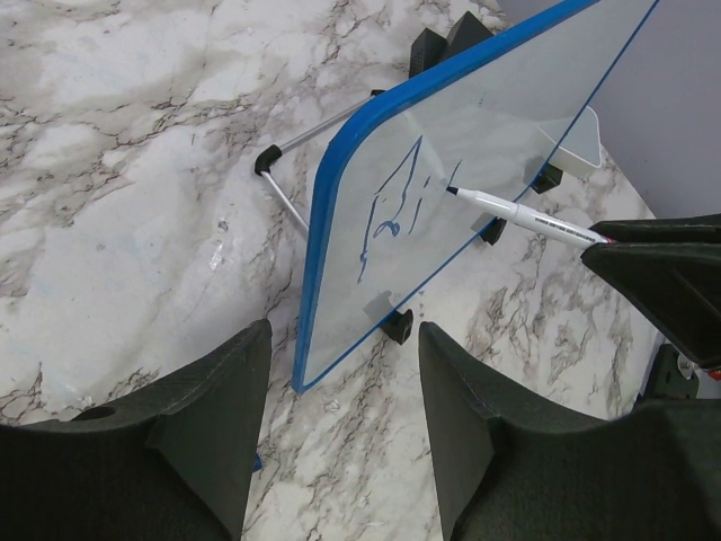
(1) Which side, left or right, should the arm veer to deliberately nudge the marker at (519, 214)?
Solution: Right.
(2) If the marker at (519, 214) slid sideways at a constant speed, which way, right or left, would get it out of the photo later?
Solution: Left.
